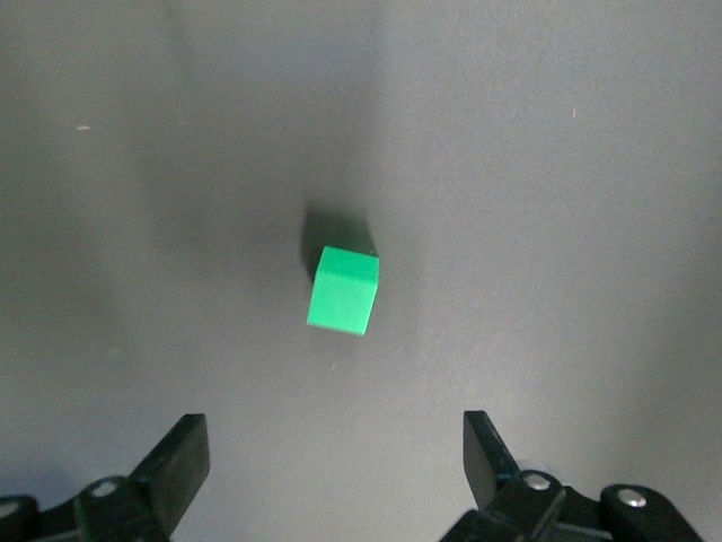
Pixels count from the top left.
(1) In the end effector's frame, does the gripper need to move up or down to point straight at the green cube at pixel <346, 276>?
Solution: up
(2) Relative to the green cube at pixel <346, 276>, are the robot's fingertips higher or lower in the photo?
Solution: lower
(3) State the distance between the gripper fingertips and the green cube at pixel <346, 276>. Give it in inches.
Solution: 3.9
